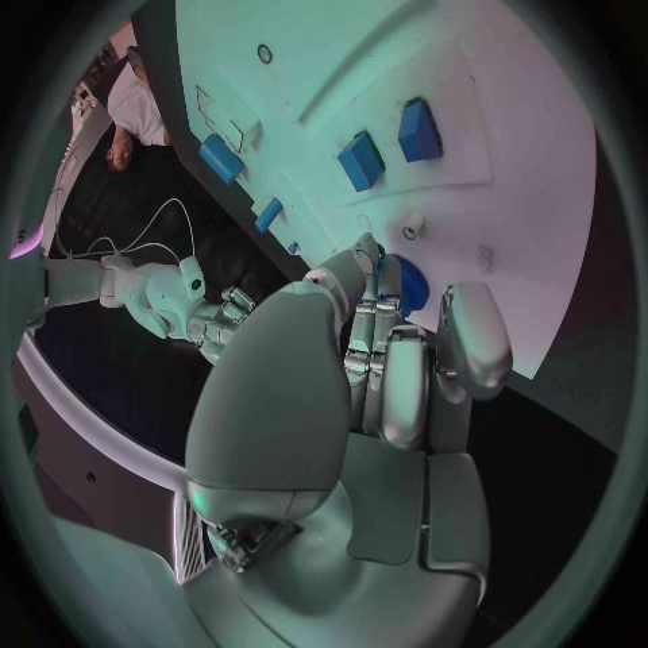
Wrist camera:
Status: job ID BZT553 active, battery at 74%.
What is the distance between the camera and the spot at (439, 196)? 8.5 centimetres
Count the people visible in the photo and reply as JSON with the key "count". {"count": 1}
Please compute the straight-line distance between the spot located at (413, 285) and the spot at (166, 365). 128.8 centimetres
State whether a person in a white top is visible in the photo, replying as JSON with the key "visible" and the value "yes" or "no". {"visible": "yes"}
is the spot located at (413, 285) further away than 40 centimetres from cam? nope
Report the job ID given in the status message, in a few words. The job ID is BZT553.
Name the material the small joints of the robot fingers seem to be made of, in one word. Metal
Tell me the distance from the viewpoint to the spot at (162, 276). 23.4 centimetres
